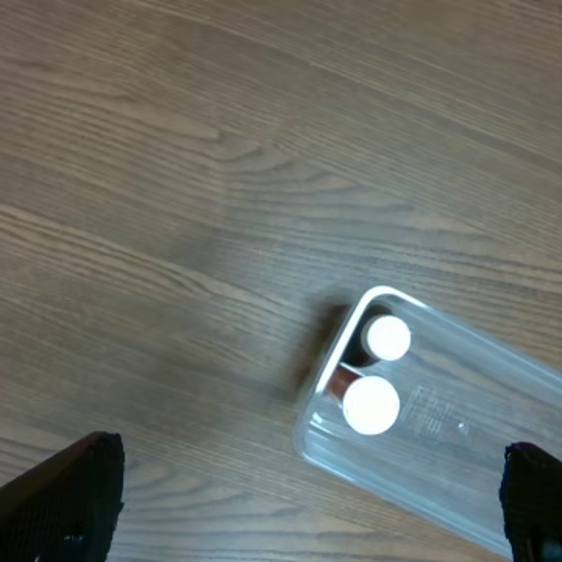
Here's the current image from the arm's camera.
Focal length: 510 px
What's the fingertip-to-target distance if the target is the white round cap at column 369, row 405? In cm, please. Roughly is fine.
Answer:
My estimate: 21 cm.
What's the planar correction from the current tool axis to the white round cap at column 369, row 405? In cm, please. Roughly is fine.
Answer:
You'd move 3 cm right and 13 cm down.
